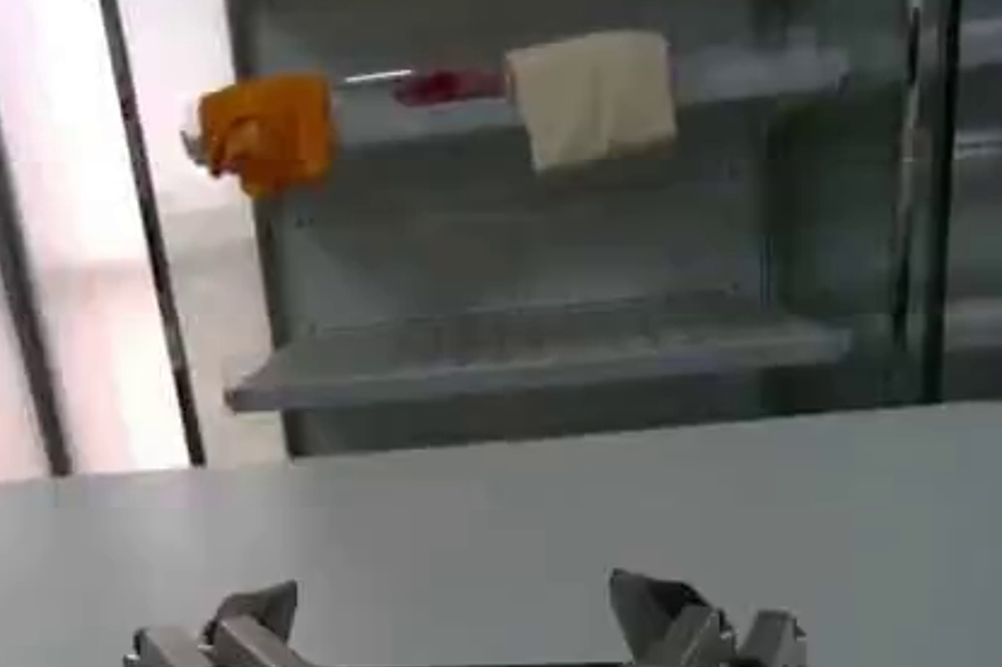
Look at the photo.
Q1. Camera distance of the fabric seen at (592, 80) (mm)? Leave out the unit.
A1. 1041

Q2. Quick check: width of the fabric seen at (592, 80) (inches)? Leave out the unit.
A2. 7.7

